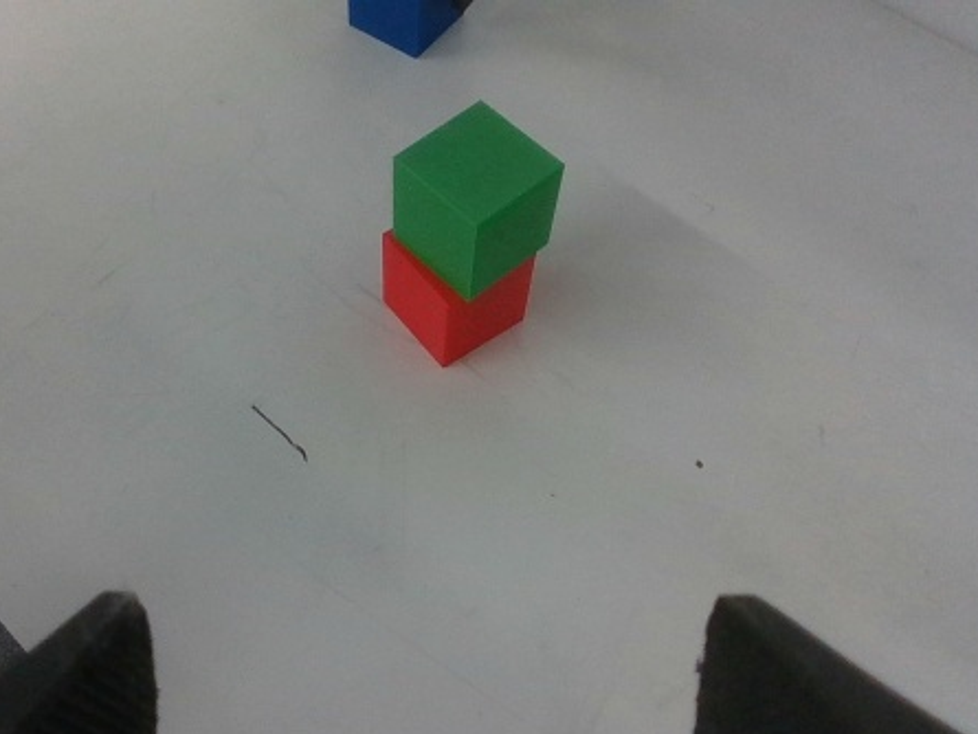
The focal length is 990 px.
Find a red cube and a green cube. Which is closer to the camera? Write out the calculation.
Red cube: pixel (453, 326), depth ≈ 45.1 cm
Green cube: pixel (478, 179), depth ≈ 40.1 cm
Depths: 40.1 < 45.1
Closer to the camera: green cube
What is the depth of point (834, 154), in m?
0.54
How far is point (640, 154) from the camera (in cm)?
54.2
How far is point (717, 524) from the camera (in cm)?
43.4
